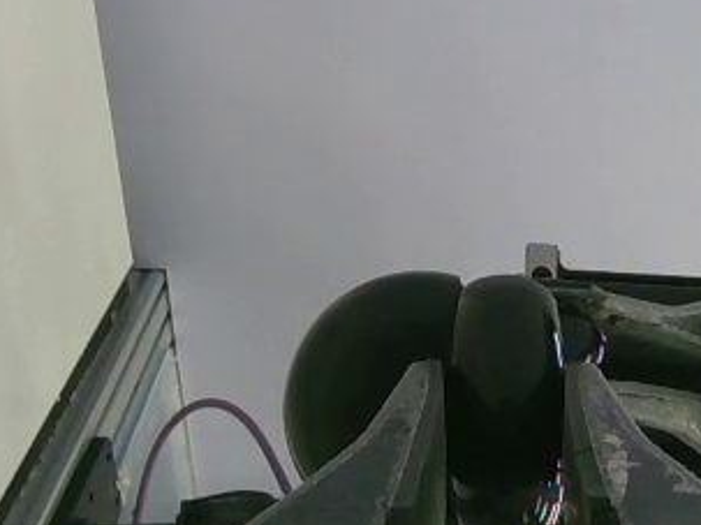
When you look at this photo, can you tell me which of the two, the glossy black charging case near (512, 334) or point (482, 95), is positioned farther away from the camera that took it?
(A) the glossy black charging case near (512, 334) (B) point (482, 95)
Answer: B
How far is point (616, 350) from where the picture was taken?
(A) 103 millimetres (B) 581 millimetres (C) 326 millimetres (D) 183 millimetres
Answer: D
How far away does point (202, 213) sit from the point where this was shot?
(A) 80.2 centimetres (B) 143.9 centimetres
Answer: A
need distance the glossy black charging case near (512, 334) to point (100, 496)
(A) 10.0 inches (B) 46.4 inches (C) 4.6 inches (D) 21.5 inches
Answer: D
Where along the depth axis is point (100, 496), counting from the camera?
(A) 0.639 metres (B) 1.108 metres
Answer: A
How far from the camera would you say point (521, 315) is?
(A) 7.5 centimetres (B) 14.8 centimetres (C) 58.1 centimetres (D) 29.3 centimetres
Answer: B
